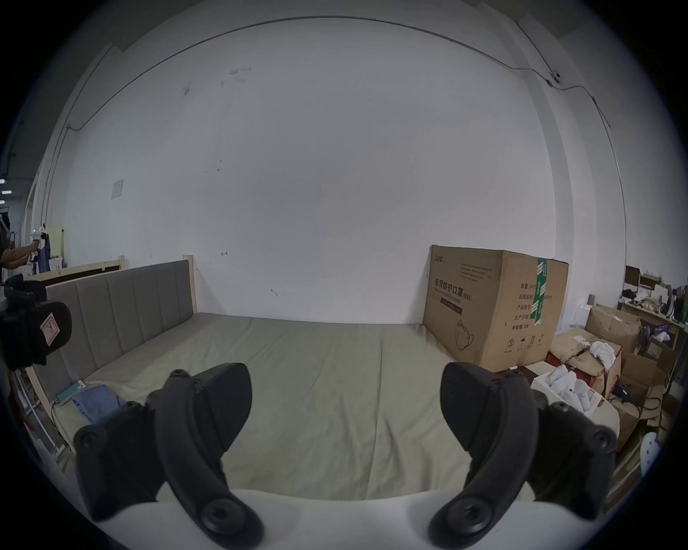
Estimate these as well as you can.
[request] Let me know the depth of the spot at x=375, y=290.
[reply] 118.5 centimetres from the camera.
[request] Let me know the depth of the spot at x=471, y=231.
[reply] 112.1 centimetres from the camera.
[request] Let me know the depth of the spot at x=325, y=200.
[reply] 109.8 centimetres from the camera.
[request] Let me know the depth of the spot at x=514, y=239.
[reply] 111.8 centimetres from the camera.
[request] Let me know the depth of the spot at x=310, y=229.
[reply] 111.9 centimetres from the camera.
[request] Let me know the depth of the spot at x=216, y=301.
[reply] 115.2 centimetres from the camera.
